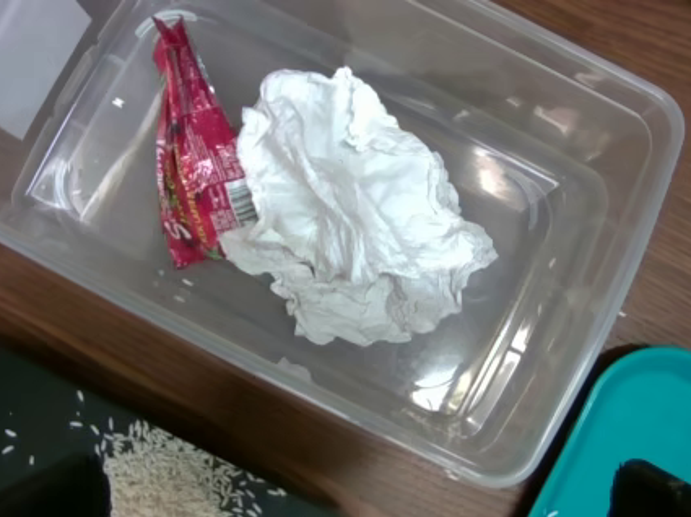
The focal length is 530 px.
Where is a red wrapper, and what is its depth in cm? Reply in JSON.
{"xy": [205, 195], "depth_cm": 29.9}
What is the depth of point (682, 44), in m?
0.343
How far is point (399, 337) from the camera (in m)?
0.303
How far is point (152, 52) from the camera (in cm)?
32.9
